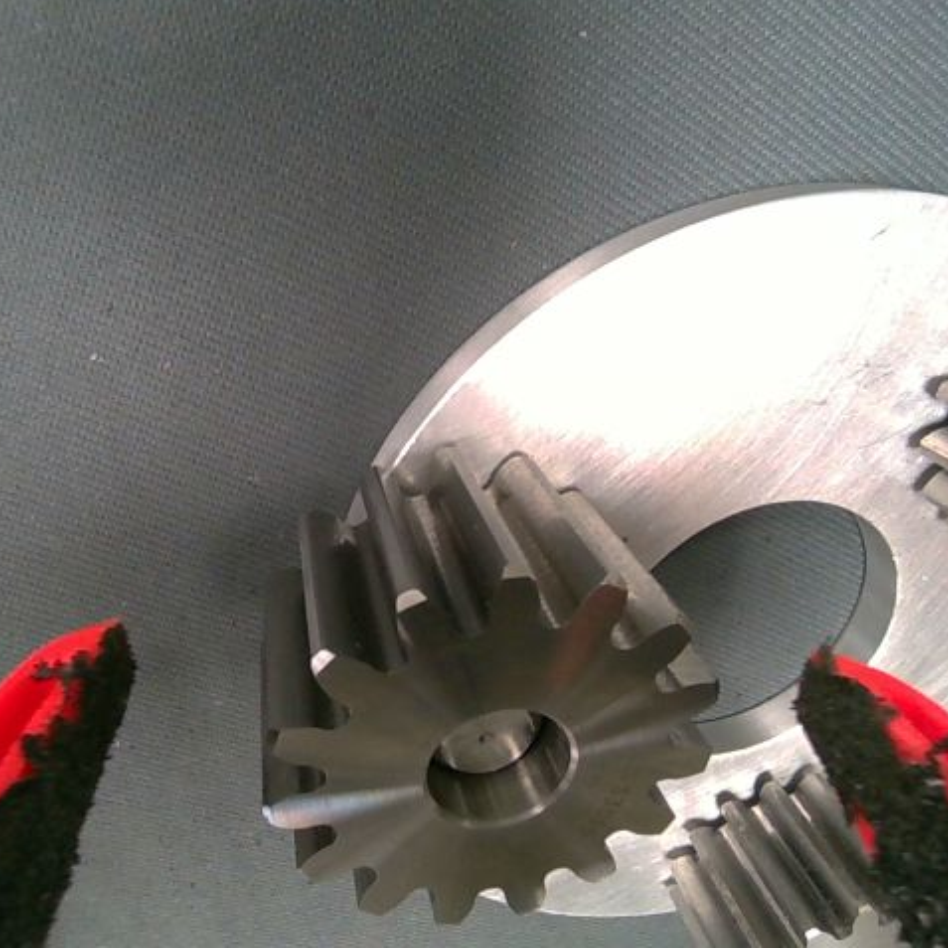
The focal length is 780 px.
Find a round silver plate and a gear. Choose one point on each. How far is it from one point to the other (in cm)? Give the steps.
Round silver plate: at (736, 356), depth ≈ 9.7 cm
Gear: at (481, 704), depth ≈ 7.8 cm
Gap across the image ≈ 5.1 cm
Depth gap = 9.7 - 7.8 = 1.9 cm
Straight-line distance = √(gap across the image² + depth gap²) = √(5.1² + 1.9²) = 5.4 cm
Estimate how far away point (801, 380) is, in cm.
10.0
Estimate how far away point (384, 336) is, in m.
0.10
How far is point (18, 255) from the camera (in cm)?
8.8
